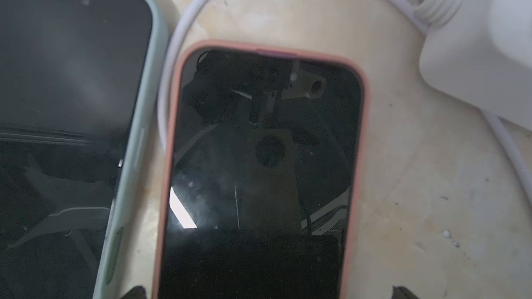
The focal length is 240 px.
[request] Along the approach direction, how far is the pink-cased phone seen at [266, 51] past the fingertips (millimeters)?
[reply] approximately 47 mm
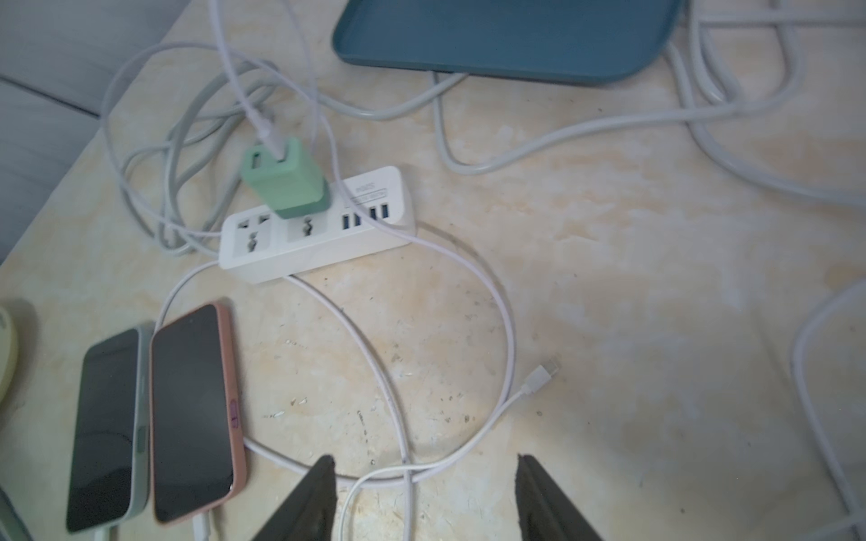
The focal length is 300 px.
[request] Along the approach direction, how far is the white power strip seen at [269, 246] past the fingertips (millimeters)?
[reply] approximately 159 mm
